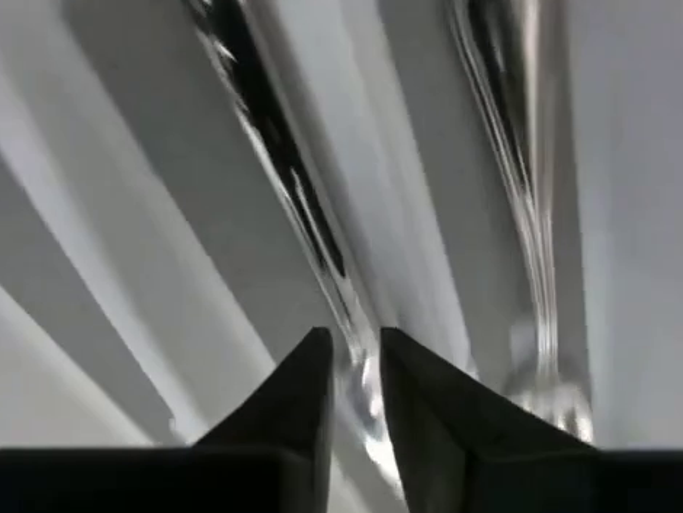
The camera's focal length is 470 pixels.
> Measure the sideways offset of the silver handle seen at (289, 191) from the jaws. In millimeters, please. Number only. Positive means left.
14
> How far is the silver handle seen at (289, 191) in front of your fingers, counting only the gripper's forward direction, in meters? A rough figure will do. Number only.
0.02
